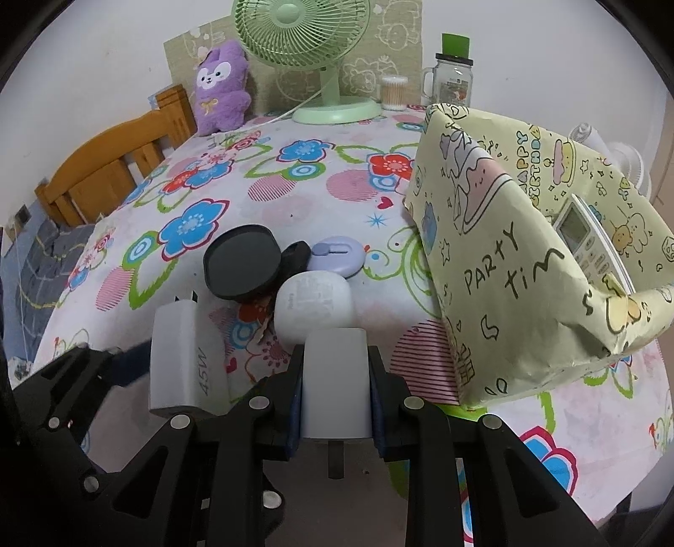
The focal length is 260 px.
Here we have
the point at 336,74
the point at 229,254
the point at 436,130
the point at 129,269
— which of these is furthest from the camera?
the point at 336,74

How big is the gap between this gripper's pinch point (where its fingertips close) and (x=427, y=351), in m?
0.051

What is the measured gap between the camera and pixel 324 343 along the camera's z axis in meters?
0.102

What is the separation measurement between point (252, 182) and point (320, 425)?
0.870 ft

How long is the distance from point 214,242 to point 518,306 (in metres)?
0.193

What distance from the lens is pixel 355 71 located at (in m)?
0.421

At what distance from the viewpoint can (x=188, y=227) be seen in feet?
0.752

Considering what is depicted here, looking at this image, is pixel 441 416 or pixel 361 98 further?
pixel 361 98

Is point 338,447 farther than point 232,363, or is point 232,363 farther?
point 232,363

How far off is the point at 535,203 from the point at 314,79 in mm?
525

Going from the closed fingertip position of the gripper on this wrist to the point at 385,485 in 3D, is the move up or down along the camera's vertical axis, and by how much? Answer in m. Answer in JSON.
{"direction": "down", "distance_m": 0.057}

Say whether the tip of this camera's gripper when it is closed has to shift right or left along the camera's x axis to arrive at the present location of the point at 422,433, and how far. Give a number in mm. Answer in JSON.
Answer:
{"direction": "right", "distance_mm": 23}

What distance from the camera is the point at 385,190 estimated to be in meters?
0.232

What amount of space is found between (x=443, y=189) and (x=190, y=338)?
14.4 centimetres

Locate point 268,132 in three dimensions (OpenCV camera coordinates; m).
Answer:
(-0.115, -0.269, 0.381)

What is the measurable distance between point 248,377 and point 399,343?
0.088 m

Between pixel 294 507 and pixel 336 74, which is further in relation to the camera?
pixel 336 74

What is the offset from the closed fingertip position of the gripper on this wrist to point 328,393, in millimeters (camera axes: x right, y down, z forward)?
(-3, 2, -41)

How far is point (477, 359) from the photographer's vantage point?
88 millimetres

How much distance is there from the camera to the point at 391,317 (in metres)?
0.151

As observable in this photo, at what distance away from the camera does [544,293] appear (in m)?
0.052

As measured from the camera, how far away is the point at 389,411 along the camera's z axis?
75 mm

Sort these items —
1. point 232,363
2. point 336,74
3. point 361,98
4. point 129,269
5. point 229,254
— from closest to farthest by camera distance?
point 232,363 → point 229,254 → point 129,269 → point 336,74 → point 361,98

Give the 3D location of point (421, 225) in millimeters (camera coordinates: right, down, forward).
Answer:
(61, -44, 172)

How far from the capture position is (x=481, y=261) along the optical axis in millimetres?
85

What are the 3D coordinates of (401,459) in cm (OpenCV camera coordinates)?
(2.0, 5.3, 6.6)

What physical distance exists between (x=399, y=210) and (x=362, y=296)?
0.097m
